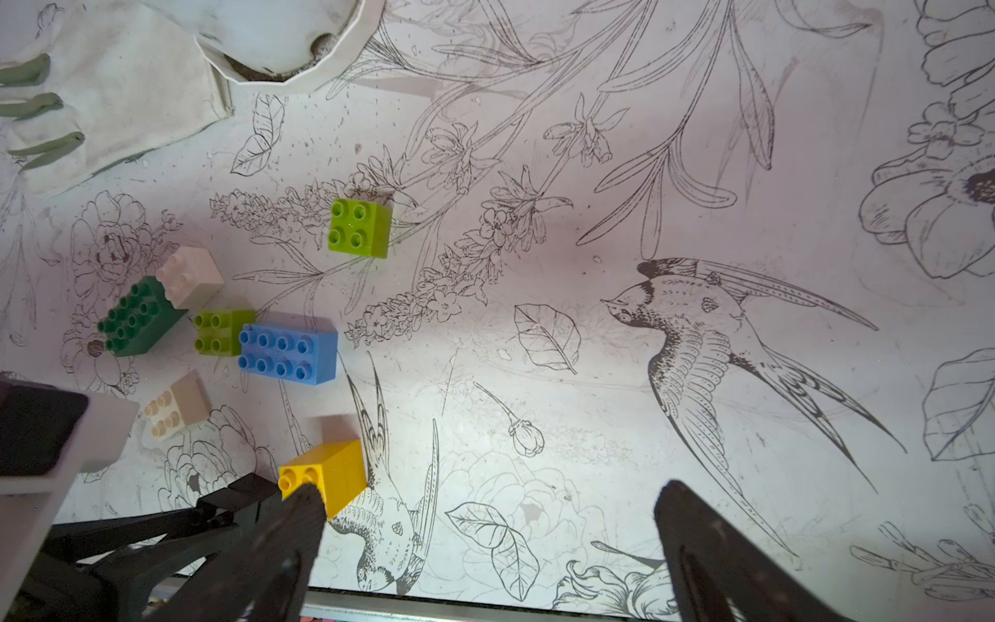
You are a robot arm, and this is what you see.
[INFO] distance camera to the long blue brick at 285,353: 9.2 inches
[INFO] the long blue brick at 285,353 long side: 2.6 inches
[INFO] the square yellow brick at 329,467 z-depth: 8.4 inches
